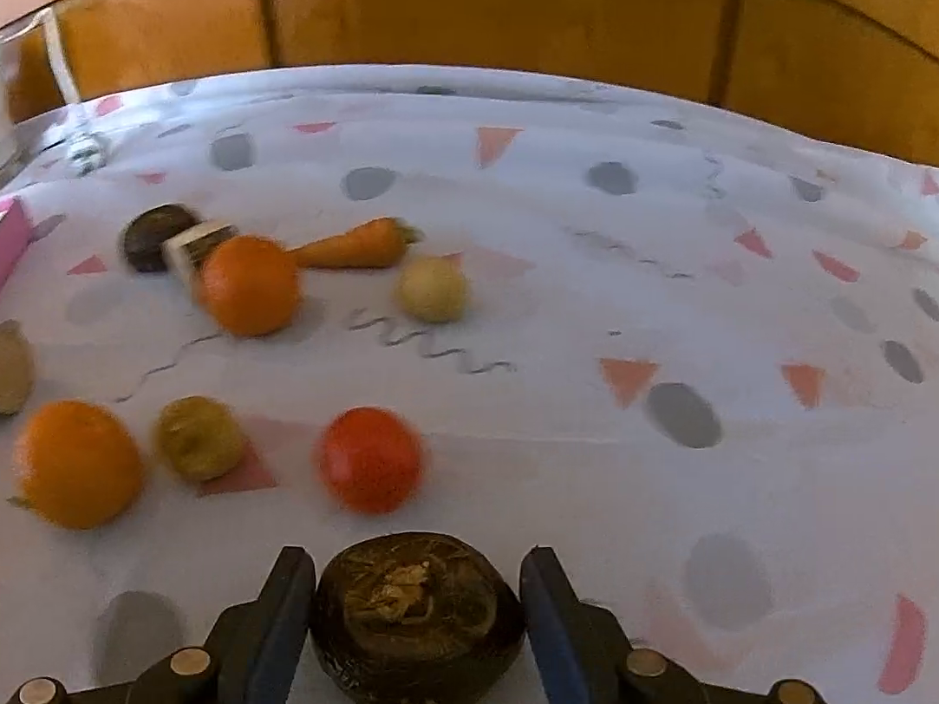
- At a 0.05 m opening, is the red tomato seen at (372, 452) too wide for the gripper fingers?
- No
- Does the small carrot have to move farther from or closer to the camera to get to the red tomato seen at (372, 452)?
- Closer
- Tell me whether the red tomato seen at (372, 452) needs to go down or up in the image to reach the small carrot.
- Up
